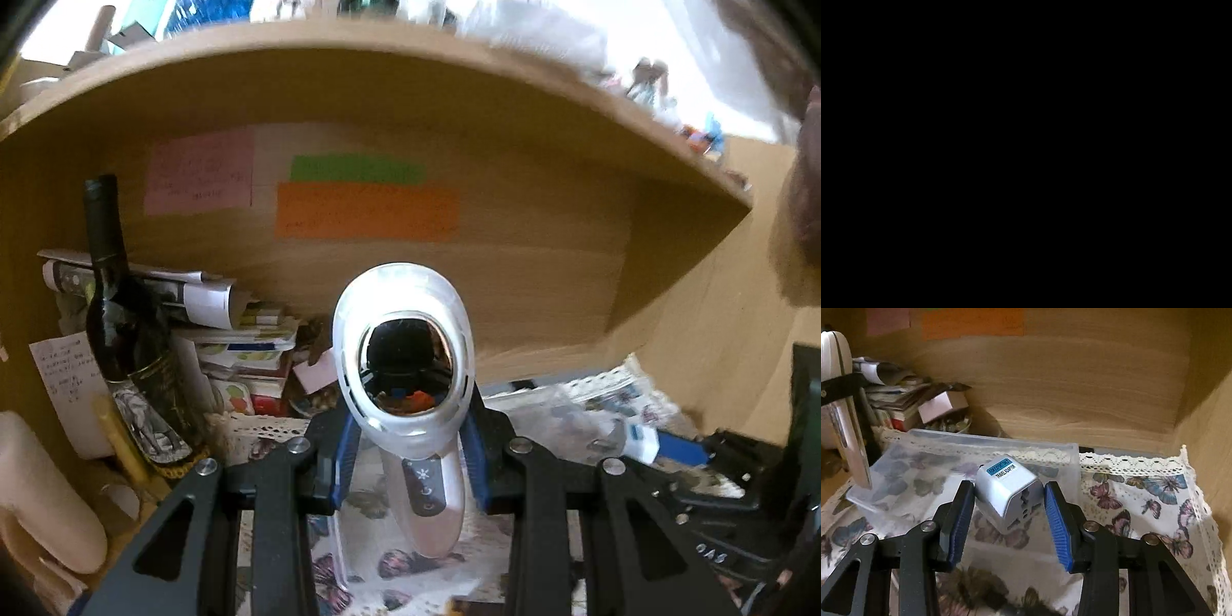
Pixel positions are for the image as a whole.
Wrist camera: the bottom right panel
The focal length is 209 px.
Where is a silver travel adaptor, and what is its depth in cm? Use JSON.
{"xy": [1009, 496], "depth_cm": 10.4}
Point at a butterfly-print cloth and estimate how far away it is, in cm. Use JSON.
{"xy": [1147, 499], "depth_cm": 25.5}
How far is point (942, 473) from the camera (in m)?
0.332
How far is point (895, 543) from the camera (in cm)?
6.7
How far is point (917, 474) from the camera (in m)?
0.328
